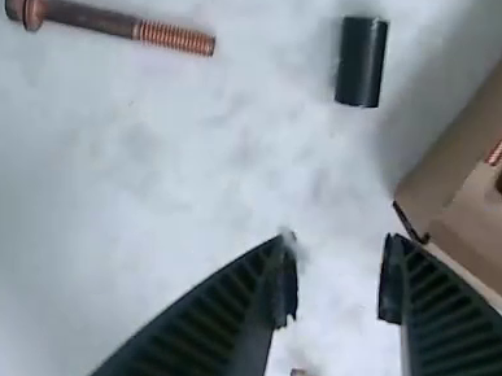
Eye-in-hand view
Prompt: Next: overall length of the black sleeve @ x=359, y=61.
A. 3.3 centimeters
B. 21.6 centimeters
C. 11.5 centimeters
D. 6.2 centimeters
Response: A

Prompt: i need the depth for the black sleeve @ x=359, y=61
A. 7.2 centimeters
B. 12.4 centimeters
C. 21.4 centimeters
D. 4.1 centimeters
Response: C

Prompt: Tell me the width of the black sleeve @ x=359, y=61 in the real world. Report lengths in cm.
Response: 1.7 centimeters.

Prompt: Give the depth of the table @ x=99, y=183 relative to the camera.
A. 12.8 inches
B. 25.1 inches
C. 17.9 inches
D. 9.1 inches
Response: D

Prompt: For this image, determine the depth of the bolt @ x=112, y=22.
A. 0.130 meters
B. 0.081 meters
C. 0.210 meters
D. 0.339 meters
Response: C

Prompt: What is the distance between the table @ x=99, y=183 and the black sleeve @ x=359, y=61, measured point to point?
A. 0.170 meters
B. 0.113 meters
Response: B

